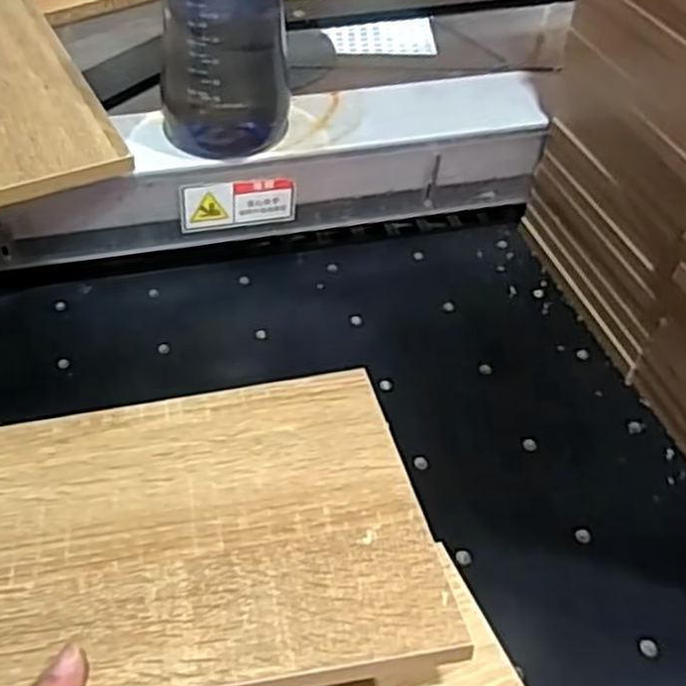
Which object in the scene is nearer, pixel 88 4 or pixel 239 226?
pixel 239 226

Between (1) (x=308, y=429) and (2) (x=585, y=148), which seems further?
(2) (x=585, y=148)

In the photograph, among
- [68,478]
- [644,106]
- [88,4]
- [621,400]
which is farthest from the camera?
[88,4]

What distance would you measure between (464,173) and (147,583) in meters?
0.468

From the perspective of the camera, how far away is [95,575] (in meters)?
0.416

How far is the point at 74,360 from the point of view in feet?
2.061

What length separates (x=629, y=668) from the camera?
0.501 metres

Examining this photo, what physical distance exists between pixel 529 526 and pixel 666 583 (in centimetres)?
8.4

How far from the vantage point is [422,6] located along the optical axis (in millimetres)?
876

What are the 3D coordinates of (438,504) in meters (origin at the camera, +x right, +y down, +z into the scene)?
(0.062, 0.109, 0.560)

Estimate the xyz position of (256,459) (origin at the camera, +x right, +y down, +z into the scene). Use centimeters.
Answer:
(-5.4, 7.0, 47.8)

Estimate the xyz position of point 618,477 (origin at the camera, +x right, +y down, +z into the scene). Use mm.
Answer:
(188, 93, 594)

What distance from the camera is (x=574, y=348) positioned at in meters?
0.680

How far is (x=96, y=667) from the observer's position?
377mm

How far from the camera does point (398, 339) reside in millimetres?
670

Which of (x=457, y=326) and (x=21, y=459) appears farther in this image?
(x=457, y=326)

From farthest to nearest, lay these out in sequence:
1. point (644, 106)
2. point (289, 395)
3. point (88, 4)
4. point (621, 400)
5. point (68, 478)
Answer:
point (88, 4)
point (621, 400)
point (644, 106)
point (289, 395)
point (68, 478)

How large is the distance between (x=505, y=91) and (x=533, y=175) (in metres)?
0.084

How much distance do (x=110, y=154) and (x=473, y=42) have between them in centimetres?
41.9

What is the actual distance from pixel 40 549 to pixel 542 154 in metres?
0.537

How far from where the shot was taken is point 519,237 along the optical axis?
0.783 m

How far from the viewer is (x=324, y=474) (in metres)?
0.470

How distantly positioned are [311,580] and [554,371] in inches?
12.60
